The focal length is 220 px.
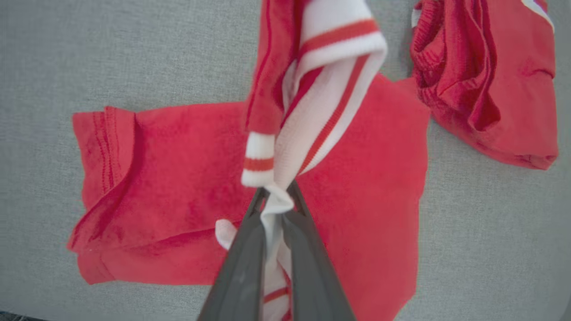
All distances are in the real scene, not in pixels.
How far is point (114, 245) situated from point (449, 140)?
283 millimetres

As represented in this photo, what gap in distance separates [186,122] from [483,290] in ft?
0.984

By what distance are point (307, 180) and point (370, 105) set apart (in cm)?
7.4

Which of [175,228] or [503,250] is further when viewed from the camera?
[503,250]

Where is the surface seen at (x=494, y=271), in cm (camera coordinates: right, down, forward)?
(19.7, 10.4, 19.7)

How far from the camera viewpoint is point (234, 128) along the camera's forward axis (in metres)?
0.159

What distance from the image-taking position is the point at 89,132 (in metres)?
0.145

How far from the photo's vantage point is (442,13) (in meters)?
0.170

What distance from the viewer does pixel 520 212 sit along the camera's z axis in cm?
19.8

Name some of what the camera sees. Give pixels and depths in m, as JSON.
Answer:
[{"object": "red garment", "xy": [178, 178], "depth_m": 0.159}]

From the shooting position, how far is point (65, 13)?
0.555ft

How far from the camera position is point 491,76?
0.144 metres

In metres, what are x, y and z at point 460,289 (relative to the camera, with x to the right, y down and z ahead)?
(0.161, 0.118, 0.195)

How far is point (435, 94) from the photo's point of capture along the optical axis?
0.166 meters

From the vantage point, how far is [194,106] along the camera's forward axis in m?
0.159

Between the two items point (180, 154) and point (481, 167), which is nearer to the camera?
point (180, 154)
